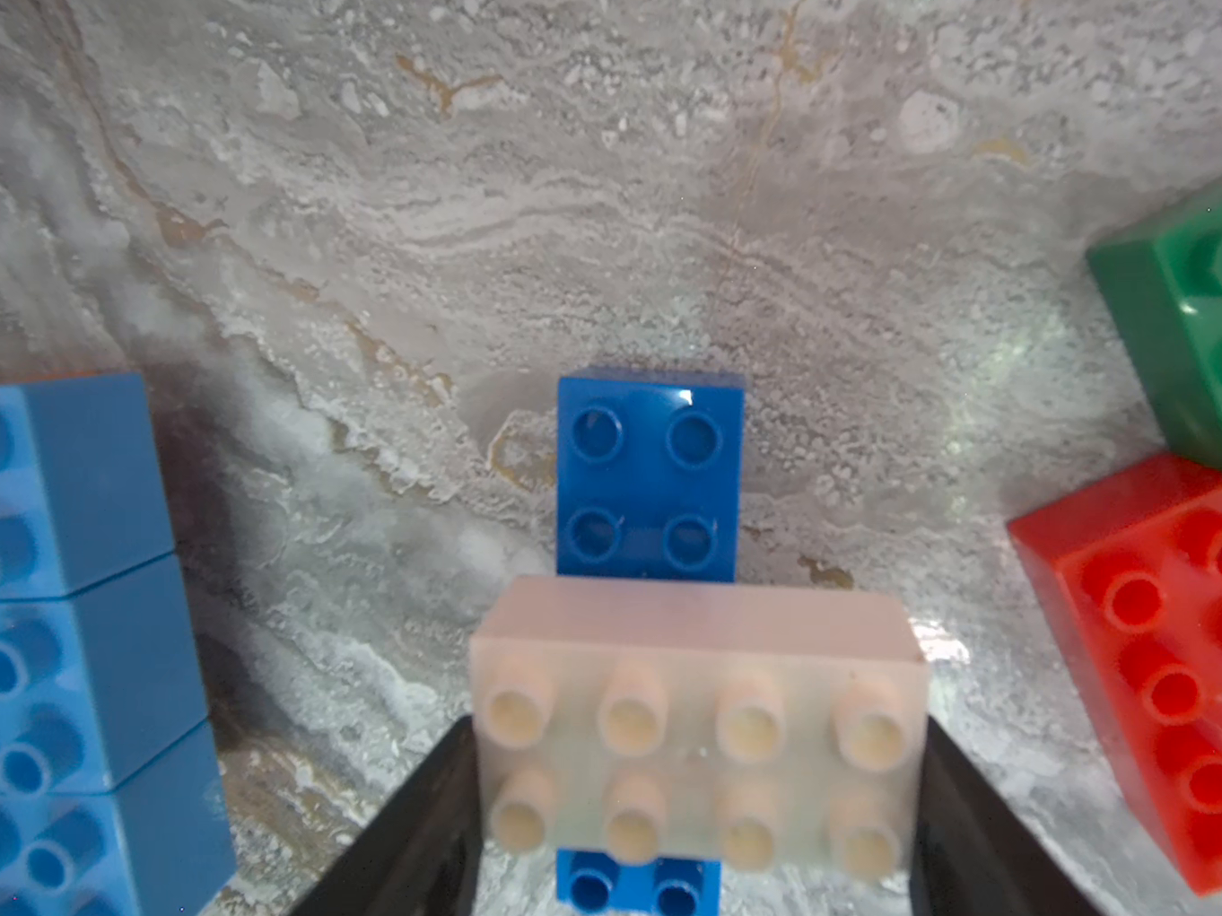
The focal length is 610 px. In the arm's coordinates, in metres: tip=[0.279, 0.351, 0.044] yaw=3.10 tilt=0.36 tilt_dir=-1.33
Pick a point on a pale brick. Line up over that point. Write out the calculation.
Pale brick: at (698, 700)
Where the gripper would land: (691, 751)
Gap right in the image ~ 0.001 m
Gap up in the image ~ 0.014 m
Image right, in the arm's axes = (cos(yaw), sin(yaw)) = (cos(3.10), sin(3.10)) = (-0.999, 0.042)
Image up, in the arm's axes = (-sin(yaw), cos(yaw)) = (-0.042, -0.999)
Move = gap right * image right + gap up * image up = 0.001 * (-0.999, 0.042) + 0.014 * (-0.042, -0.999) = (-0.002, -0.014) m
Target = tip + move = (0.279, 0.351) + (-0.002, -0.014) = (0.277, 0.337) m
Length of the move = sqrt((-0.002)**2 + (-0.014)**2) = 0.014 m
Lined up before moving (within 0.02 m)? 0.014 < 0.02, so yes
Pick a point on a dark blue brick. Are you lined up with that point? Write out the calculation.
Dark blue brick: at (647, 476)
Where the gripper would land: (691, 751)
Gap right in the image ~ -0.010 m
Gap up in the image ~ 0.039 m
Image right, in the arm's axes = (cos(yaw), sin(yaw)) = (cos(3.10), sin(3.10)) = (-0.999, 0.042)
Image up, in the arm's axes = (-sin(yaw), cos(yaw)) = (-0.042, -0.999)
Move = gap right * image right + gap up * image up = -0.010 * (-0.999, 0.042) + 0.039 * (-0.042, -0.999) = (0.008, -0.039) m
Target = tip + move = (0.279, 0.351) + (0.008, -0.039) = (0.287, 0.312) m
Length of the move = sqrt(0.008**2 + (-0.039)**2) = 0.040 m
Lined up (within 0.02 m)? 0.040 >= 0.02, so no
